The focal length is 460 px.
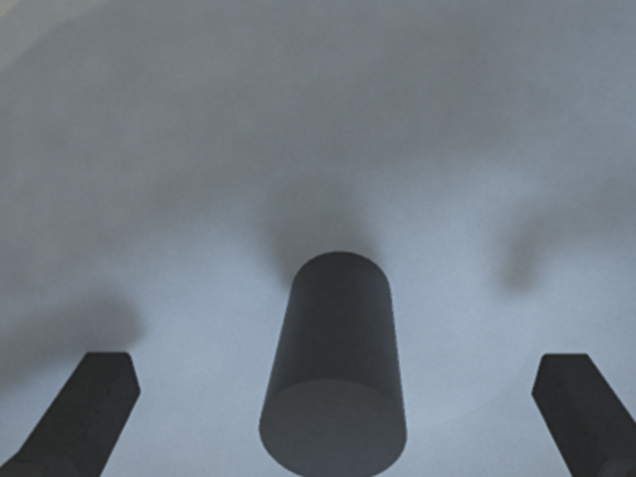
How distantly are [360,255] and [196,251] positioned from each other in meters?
0.042

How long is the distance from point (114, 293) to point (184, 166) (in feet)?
0.124

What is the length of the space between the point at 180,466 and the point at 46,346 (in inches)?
2.34

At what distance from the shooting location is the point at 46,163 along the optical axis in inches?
2.57

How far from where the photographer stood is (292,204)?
0.113 m

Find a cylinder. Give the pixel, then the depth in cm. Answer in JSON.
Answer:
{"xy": [336, 374], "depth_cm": 8.1}

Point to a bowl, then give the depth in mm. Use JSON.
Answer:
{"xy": [298, 149], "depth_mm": 97}

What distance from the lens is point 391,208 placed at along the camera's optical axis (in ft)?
0.377

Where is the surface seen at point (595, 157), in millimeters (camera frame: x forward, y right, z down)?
(89, 55, -16)

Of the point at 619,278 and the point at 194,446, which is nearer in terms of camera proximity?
the point at 619,278

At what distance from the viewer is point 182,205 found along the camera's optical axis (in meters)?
0.099

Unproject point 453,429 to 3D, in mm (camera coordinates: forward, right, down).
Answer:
(147, 44, 62)

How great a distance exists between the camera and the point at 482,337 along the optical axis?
13.1cm

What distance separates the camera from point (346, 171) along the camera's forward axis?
108mm

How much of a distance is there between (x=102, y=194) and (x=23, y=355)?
41 mm

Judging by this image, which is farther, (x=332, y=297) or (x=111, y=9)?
(x=332, y=297)

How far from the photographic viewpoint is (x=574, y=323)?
0.405 feet

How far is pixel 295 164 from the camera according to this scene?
0.102 metres
